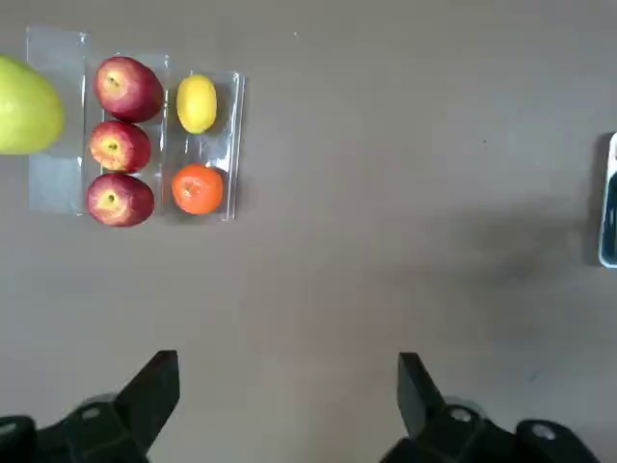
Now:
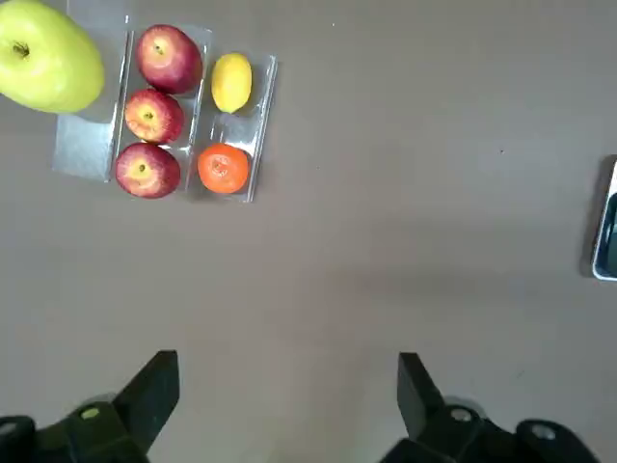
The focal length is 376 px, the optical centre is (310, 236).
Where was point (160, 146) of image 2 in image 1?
[129, 174]
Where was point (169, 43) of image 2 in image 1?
[123, 74]
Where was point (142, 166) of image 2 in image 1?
[111, 196]
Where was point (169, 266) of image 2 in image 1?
[160, 290]
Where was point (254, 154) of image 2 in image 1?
[228, 172]
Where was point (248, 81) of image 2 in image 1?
[212, 101]
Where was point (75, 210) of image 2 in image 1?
[67, 243]
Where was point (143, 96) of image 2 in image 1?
[104, 129]
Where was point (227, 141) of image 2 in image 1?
[199, 161]
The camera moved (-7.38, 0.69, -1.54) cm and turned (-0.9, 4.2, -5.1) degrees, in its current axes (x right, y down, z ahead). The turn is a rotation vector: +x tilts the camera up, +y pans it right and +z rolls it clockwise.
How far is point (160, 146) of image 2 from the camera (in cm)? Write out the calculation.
In image 1: (129, 174)
Lens distortion: small
With the camera's turn undone = (129, 174) rotated by (0.9, -4.2, 5.1) degrees = (100, 148)
Shift in x = 100 − 160 = -60 px
Pixels from centre = 100 − 310 = -210 px
Depth = (focal length × move right − pixels from centre × move ahead) / shift = (376 × (-7.38) − (-210) × (-1.54)) / (-60) = (-2774.88 − 323.4) / (-60) = -3098.28 / (-60) = 51.6 cm
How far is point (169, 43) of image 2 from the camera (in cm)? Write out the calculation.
In image 1: (123, 74)
Lens distortion: small
With the camera's turn undone = (123, 74) rotated by (0.9, -4.2, 5.1) degrees = (102, 42)
Shift in x = 102 − 169 = -67 px
Pixels from centre = 102 − 310 = -208 px
Depth = (focal length × move right − pixels from centre × move ahead) / shift = (376 × (-7.38) − (-208) × (-1.54)) / (-67) = (-2774.88 − 320.32) / (-67) = -3095.2 / (-67) = 46.2 cm
